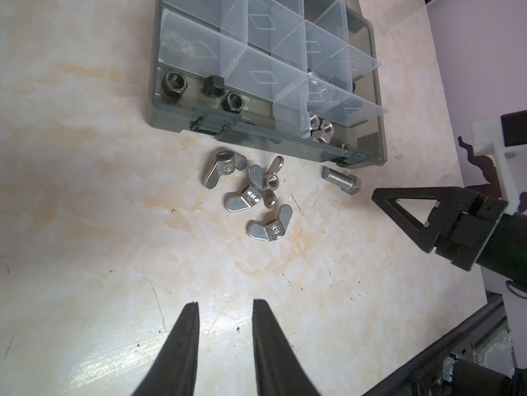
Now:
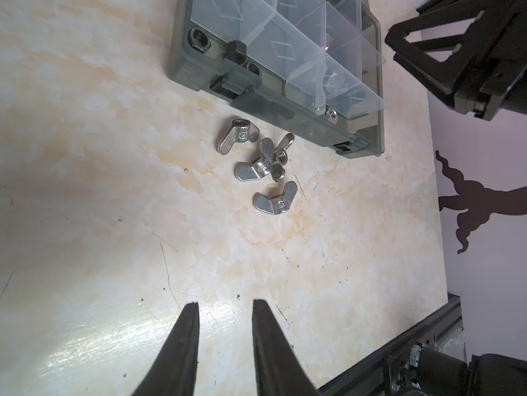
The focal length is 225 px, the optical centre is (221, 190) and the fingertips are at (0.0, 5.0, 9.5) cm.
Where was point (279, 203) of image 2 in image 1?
[274, 229]
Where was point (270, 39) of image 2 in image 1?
[248, 69]
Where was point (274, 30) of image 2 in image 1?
[250, 61]
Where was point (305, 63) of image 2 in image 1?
[288, 85]
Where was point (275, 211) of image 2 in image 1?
[270, 237]
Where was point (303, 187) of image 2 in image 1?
[301, 205]
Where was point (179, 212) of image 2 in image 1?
[169, 254]
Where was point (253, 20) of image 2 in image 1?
[227, 55]
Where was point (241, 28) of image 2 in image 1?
[220, 61]
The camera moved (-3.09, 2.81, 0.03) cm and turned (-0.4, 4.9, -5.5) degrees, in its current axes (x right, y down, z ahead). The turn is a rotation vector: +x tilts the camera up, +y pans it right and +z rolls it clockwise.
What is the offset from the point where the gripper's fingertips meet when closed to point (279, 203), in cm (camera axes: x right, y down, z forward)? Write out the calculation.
In image 1: (274, 229)
Lens distortion: small
Corrected for the turn = (274, 229) rotated by (0.4, -4.9, 5.5) degrees = (250, 231)
Shift in x = 250 − 279 = -29 px
Pixels from centre = 250 − 221 = 29 px
Depth = (focal length × move right − pixels from centre × move ahead) ÷ shift = (225 × (-3.09) − 29 × 0.03) ÷ (-29) = (-695.25 − 0.87) ÷ (-29) = -696.12 ÷ (-29) = 24.0 cm
Right of the camera = (x − centre x) × depth ÷ focal length = (279 − 221) × 24.0 ÷ 225 = 6.2 cm
Down from the camera = (y − centre y) × depth ÷ focal length = (203 − 190) × 24.0 ÷ 225 = 1.4 cm
From the fingertips = (right, down, depth) − fingertips = (6.2, 1.4, 24.0) − (0.0, 5.0, 9.5) = (6.2, -3.6, 14.5) cm
If I closed now, would that point be between the fingertips? no
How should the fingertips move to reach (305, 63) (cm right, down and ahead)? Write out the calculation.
In image 1: (288, 85)
Lens distortion: small
Corrected for the turn = (288, 85) rotated by (0.4, -4.9, 5.5) degrees = (277, 91)
Shift in x = 277 − 305 = -28 px
Pixels from centre = 277 − 221 = 56 px
Depth = (focal length × move right − pixels from centre × move ahead) ÷ shift = (225 × (-3.09) − 56 × 0.03) ÷ (-28) = (-695.25 − 1.68) ÷ (-28) = -696.93 ÷ (-28) = 24.9 cm
Right of the camera ≈ 9.2 cm
Down from the camera ≈ -13.1 cm
From the fingertips = (right, down, depth) − fingertips = (9.2, -13.1, 24.9) − (0.0, 5.0, 9.5) = (9.2, -18.1, 15.4) cm
If I closed now, would that point be between the fingertips? no
